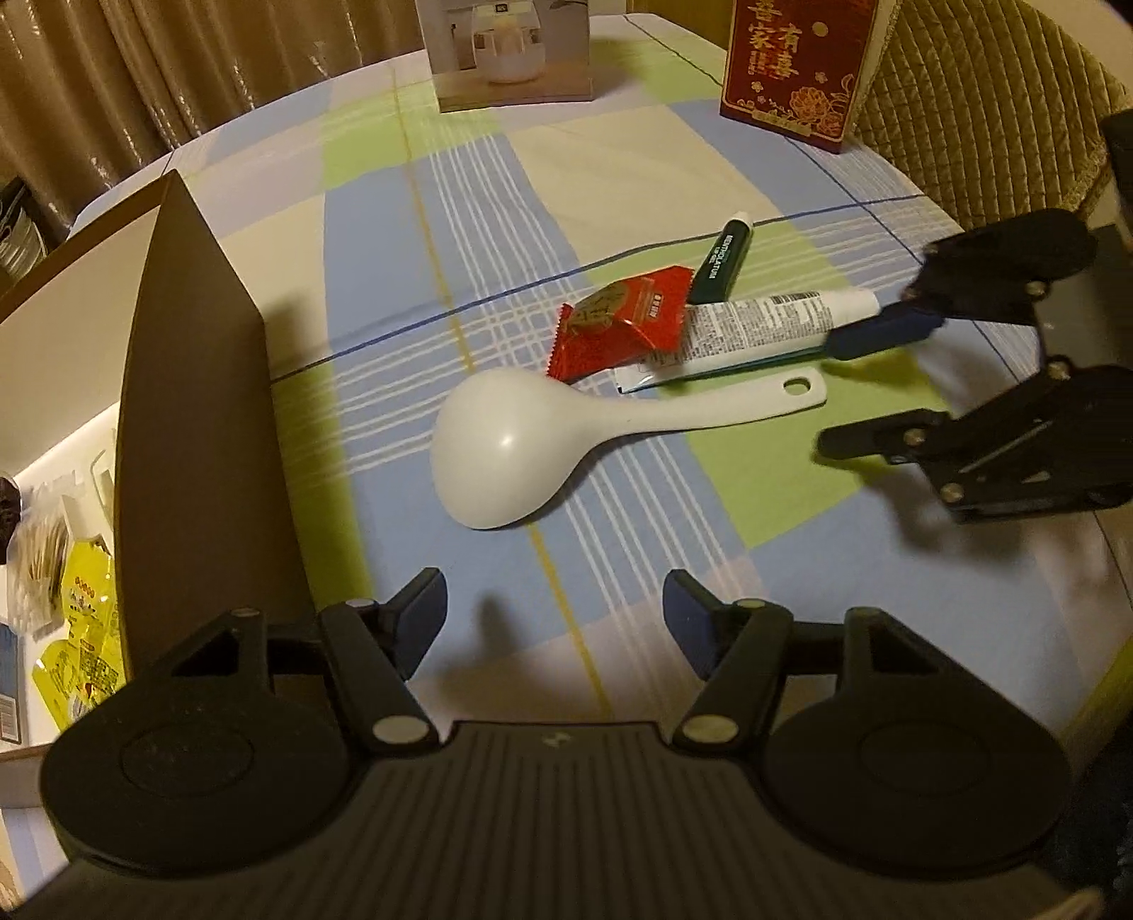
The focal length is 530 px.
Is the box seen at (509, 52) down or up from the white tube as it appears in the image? up
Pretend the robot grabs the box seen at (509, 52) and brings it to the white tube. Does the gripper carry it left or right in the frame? right
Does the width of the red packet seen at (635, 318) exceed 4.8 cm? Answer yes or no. no
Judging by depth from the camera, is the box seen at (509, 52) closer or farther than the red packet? farther
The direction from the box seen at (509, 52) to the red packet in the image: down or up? down
